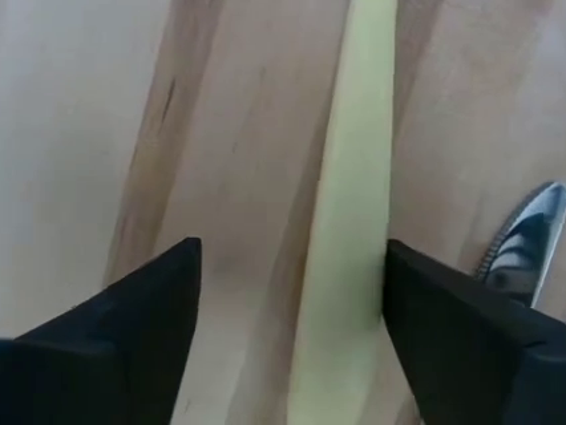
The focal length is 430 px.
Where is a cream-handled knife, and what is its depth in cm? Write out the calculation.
Position in the image: (339, 326)
Edge pixels: (321, 181), (388, 189)
Size in the image = √((388 − 321)² + (189 − 181)²) = 67 px
Physical size ≈ 1.6 cm
Distance = focal length × physical size / size in the image = 430 × 1.6 / 67 = 10.3 cm
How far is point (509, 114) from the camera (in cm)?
10.1
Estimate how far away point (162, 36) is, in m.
0.107
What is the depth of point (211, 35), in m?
0.106
